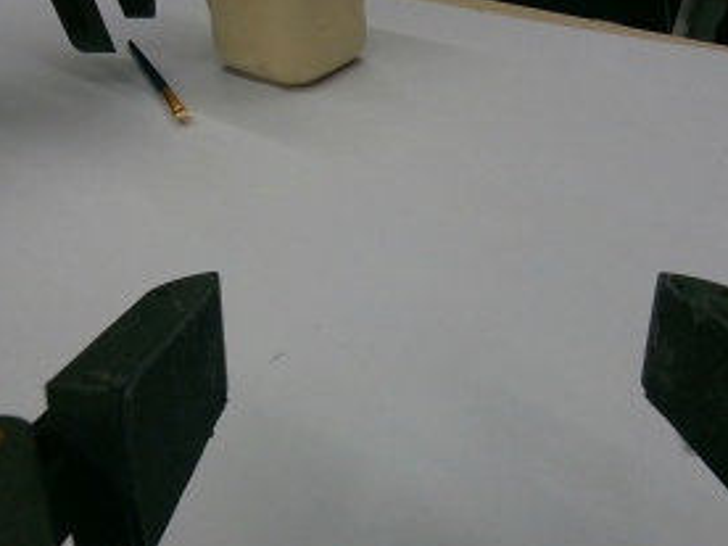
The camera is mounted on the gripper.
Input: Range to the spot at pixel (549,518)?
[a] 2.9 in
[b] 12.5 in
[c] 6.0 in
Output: c
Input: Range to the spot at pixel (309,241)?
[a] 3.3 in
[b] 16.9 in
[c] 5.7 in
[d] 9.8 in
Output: d
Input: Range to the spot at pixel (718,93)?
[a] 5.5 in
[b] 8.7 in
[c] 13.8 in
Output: c
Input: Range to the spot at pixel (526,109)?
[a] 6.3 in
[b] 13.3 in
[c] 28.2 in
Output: b
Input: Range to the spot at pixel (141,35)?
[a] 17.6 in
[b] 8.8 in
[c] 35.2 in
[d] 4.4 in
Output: a
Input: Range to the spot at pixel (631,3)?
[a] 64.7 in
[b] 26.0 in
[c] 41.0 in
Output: a
